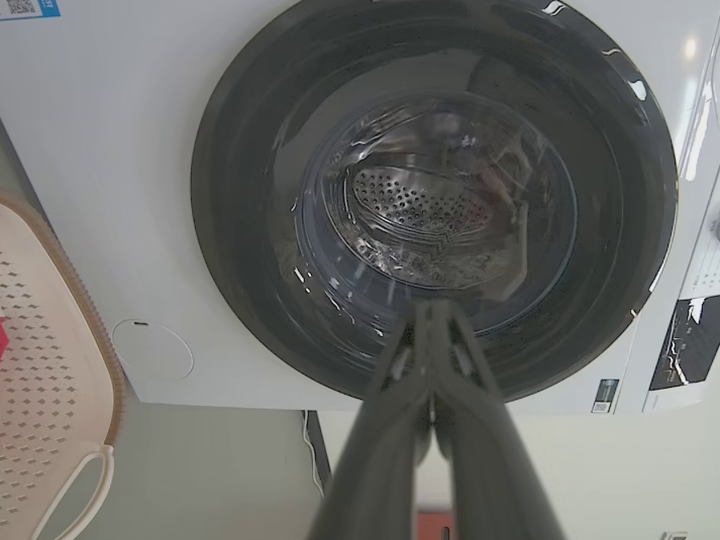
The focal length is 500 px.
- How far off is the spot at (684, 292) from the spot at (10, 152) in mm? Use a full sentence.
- Measured point to point, the spot at (10, 152) and the spot at (684, 292) are 902 millimeters apart.
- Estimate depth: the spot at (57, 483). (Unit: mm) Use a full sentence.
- Looking through the camera, the spot at (57, 483) is about 562 millimeters away.
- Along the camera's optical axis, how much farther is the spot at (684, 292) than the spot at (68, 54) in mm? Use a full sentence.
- The spot at (684, 292) sits deeper in the scene than the spot at (68, 54), by 130 millimeters.
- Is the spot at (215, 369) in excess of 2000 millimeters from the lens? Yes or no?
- no
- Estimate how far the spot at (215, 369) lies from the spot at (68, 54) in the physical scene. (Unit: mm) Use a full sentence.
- The estimated distance from the spot at (215, 369) to the spot at (68, 54) is 448 millimeters.
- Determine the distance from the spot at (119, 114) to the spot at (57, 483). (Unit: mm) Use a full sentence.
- Going straight from the spot at (119, 114) to the spot at (57, 483) covers 403 millimeters.
